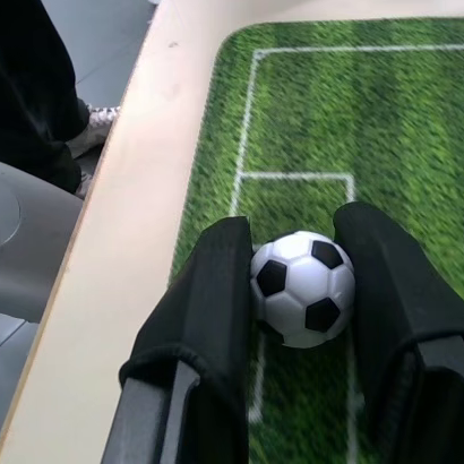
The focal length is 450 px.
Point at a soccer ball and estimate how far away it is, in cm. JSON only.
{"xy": [304, 288], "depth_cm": 7.7}
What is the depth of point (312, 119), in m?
0.131
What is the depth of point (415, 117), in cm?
12.6
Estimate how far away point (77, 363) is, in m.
0.105
